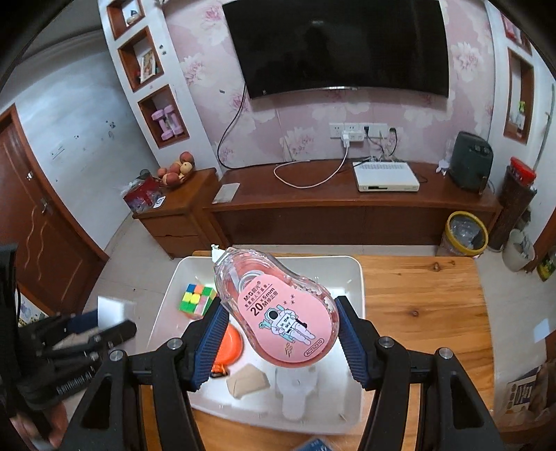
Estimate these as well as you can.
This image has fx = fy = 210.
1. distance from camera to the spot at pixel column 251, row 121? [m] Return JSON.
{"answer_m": 1.080}
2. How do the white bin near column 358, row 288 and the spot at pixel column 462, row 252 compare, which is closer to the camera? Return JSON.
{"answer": "white bin near column 358, row 288"}
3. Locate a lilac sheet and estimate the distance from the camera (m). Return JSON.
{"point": null, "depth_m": null}
